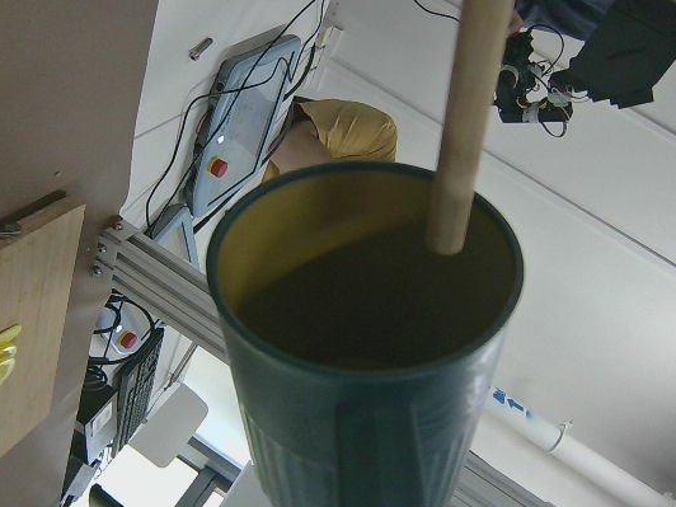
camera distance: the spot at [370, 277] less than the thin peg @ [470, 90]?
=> No
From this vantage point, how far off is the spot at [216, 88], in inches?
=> 33 in from the camera.
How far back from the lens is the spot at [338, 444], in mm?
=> Depth: 124 mm.
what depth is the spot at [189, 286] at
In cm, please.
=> Its depth is about 55 cm.
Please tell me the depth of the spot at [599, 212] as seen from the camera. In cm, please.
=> The camera is 236 cm from the spot at [599, 212].
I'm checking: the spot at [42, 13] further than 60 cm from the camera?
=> No
